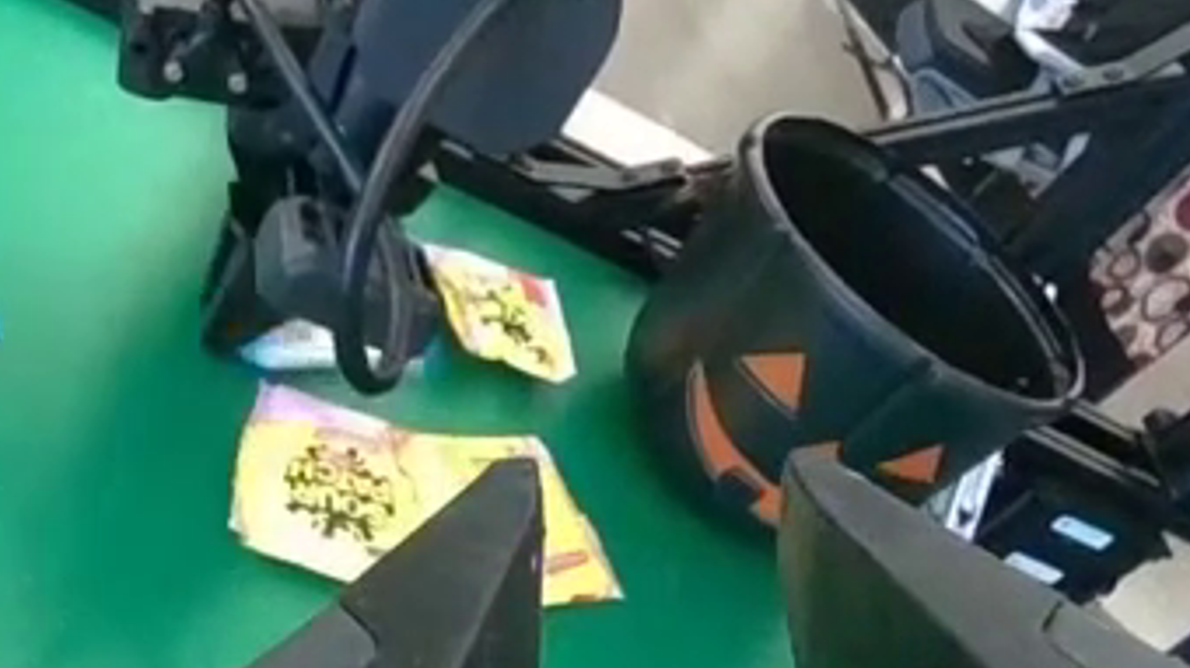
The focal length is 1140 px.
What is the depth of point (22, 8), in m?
0.500
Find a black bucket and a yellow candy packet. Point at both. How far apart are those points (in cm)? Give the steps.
Black bucket: pixel (848, 337), depth ≈ 41.3 cm
Yellow candy packet: pixel (348, 480), depth ≈ 39.7 cm
Offset across the image ≈ 18.6 cm
Depth offset = 41.3 − 39.7 = 1.6 cm
Straight-line distance = √(offset across the image² + depth offset²) = √(18.6² + 1.6²) = 18.7 cm
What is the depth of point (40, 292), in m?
0.396
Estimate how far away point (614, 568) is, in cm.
44.8
